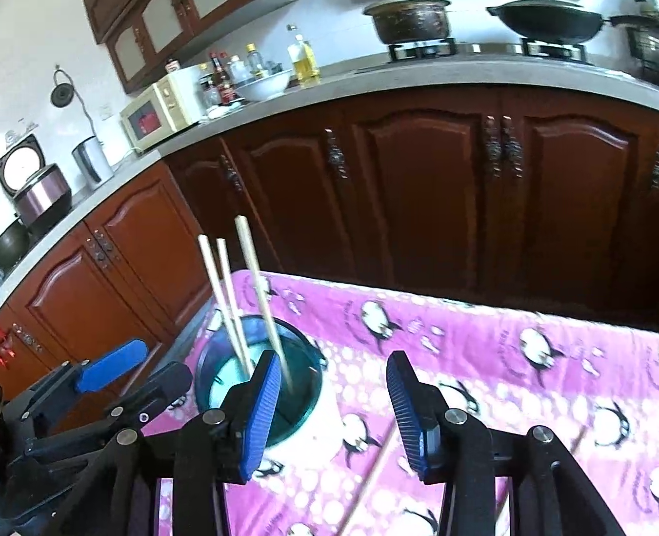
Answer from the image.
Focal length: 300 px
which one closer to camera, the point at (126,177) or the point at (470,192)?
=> Between the point at (126,177) and the point at (470,192), the one more in the foreground is the point at (470,192).
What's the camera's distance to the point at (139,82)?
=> The depth of the point at (139,82) is 117.6cm.
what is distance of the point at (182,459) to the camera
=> The distance between the lens and the point at (182,459) is 5.9cm.
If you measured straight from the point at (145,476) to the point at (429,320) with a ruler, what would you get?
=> The Euclidean distance from the point at (145,476) to the point at (429,320) measures 31.6cm.
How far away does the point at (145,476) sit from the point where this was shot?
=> The picture puts the point at (145,476) at a depth of 5.8cm.
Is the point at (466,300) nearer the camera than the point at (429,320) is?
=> nope
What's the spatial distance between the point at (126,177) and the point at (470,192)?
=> Going straight from the point at (126,177) to the point at (470,192) covers 116.0cm.
